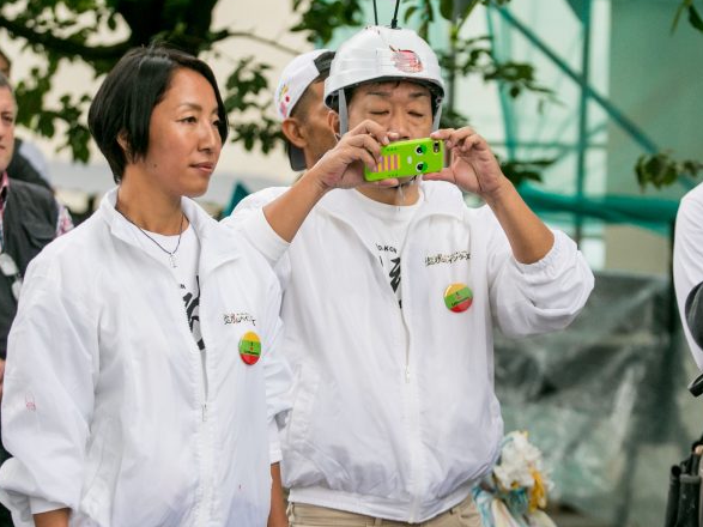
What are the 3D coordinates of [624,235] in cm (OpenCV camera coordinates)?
(147, -15, 819)

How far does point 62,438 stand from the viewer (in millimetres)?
3232

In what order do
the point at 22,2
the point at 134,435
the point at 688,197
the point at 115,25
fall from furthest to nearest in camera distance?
the point at 22,2 → the point at 115,25 → the point at 688,197 → the point at 134,435

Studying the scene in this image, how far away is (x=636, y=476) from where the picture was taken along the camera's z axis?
7836 millimetres

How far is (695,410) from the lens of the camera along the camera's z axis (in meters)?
7.57

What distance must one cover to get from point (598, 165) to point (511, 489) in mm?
3461

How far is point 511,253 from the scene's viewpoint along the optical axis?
381 centimetres

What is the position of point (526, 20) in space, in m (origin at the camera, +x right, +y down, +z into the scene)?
(0.95, -1.32, 8.31)

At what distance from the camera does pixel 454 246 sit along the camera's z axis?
386 cm

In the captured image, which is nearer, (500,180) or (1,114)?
(500,180)

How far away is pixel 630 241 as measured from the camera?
8169 mm

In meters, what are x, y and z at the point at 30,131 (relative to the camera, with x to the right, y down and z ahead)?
(-1.68, -0.69, 8.02)

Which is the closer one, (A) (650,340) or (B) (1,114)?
(B) (1,114)

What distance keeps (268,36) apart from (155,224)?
390 inches

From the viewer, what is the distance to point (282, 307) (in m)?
3.82

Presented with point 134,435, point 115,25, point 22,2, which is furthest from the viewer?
point 22,2

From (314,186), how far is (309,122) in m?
0.80

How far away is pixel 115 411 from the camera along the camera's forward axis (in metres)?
3.30

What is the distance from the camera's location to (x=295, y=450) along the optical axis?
3.75 metres

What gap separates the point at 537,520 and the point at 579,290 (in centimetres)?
144

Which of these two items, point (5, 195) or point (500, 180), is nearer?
point (500, 180)

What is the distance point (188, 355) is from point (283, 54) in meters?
10.4

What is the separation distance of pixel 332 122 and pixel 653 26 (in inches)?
164
